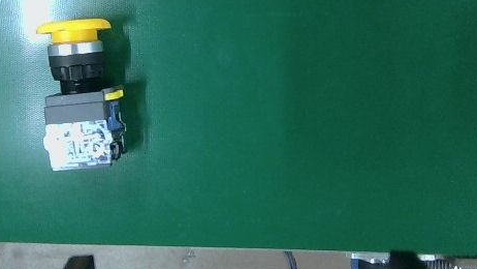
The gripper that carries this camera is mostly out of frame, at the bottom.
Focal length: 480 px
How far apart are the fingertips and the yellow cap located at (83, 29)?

15.3 centimetres.

